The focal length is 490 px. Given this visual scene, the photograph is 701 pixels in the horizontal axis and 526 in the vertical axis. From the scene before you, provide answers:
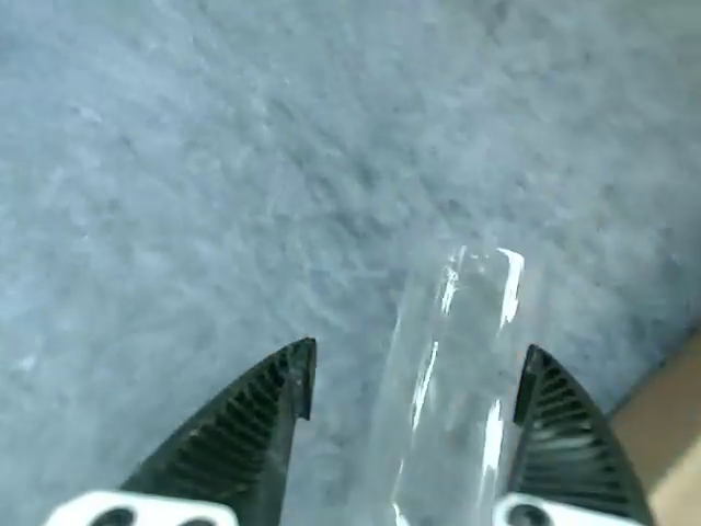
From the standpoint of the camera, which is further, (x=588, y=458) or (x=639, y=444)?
(x=639, y=444)

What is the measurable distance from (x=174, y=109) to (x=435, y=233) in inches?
3.89

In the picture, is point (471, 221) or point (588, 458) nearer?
point (588, 458)

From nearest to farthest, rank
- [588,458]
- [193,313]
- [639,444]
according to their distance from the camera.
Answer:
[588,458], [639,444], [193,313]

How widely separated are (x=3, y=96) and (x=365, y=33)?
12.6 centimetres

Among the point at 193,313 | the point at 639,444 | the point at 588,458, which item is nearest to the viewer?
the point at 588,458

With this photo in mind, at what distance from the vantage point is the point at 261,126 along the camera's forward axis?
0.558 ft

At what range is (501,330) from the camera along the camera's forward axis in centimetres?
16.3

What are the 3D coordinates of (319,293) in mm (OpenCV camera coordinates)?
(-14, 10, 162)

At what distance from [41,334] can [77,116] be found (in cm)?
7.3

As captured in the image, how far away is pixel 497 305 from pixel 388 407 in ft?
0.162

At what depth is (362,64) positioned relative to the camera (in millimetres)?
176

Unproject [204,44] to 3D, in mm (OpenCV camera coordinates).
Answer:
(-56, -77, 174)

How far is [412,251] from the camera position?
0.544 ft

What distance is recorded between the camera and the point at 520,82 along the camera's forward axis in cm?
17.9

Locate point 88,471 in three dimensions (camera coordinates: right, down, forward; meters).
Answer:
(-0.083, 0.063, 0.149)

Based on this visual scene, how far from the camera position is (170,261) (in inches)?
6.33

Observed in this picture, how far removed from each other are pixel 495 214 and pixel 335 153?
59 millimetres

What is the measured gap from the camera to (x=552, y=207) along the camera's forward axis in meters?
0.172

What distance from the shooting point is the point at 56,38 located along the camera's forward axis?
0.562 ft

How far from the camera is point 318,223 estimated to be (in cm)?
16.6

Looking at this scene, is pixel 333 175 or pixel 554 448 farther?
pixel 333 175

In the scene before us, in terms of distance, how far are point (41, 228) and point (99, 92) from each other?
5.0 cm
